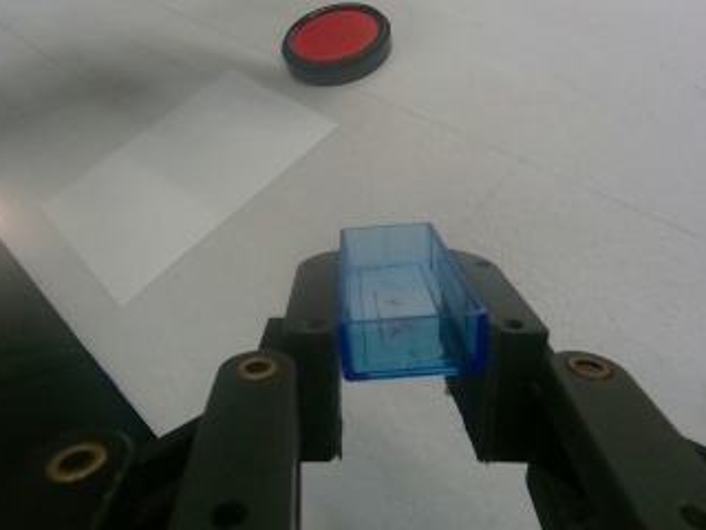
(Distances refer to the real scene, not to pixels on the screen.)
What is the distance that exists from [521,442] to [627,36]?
276mm

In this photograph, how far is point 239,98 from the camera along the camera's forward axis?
30.0cm

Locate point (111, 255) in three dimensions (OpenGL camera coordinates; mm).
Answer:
(-125, 5, -247)

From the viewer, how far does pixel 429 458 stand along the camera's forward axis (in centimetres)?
16.7

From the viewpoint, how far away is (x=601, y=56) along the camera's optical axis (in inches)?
10.33

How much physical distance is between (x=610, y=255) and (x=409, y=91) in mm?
143

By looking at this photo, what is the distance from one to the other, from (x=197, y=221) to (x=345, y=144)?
0.089 m

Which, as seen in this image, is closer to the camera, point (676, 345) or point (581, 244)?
point (676, 345)

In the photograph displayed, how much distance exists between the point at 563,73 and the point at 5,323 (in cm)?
31.5

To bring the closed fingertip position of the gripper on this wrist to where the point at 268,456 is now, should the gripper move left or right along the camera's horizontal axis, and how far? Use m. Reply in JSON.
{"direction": "left", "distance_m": 0.018}

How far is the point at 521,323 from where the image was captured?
7.7cm

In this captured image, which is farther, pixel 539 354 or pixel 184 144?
pixel 184 144

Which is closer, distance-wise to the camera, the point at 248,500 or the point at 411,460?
the point at 248,500

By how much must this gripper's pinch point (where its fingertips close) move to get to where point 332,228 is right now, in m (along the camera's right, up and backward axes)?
(-0.018, 0.024, -0.118)

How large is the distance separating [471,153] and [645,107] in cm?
8.9

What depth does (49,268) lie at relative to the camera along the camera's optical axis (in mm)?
250

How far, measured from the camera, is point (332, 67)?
0.280 m

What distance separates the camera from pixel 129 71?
1.118ft

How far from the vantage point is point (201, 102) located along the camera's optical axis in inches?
11.99

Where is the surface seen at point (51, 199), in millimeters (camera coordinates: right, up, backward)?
(-177, 38, -279)

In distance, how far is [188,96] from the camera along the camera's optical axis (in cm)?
31.1

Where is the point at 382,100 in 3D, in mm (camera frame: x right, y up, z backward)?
(17, 94, -274)

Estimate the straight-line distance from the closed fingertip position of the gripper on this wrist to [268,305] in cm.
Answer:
11.1

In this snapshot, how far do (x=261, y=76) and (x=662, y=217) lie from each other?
0.790 feet

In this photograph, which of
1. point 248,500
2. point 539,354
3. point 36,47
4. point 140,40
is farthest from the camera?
point 36,47

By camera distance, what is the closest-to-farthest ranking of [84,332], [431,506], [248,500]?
[248,500] < [431,506] < [84,332]

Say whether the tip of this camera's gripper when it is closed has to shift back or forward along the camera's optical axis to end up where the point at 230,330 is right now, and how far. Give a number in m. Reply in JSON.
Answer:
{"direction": "forward", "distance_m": 0.097}
